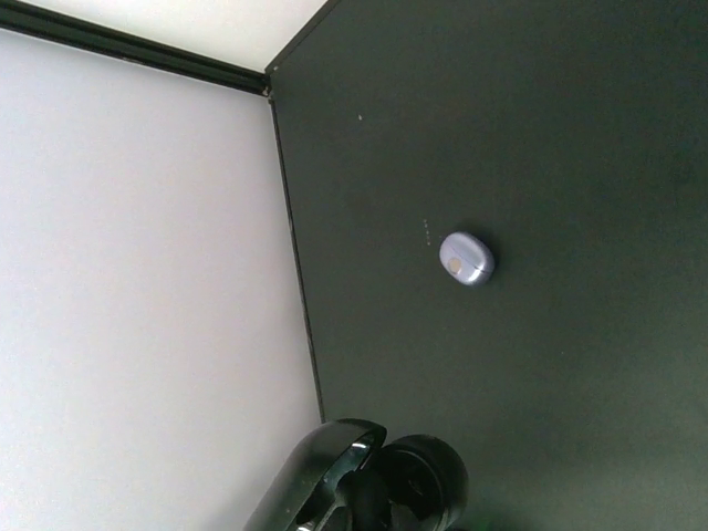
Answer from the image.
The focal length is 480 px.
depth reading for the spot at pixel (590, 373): 421 millimeters.
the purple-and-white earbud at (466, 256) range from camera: 494 millimeters.
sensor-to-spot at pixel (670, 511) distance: 375 millimeters.
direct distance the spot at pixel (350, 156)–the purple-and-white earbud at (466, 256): 251 millimeters.
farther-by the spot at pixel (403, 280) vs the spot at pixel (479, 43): 84 millimeters.
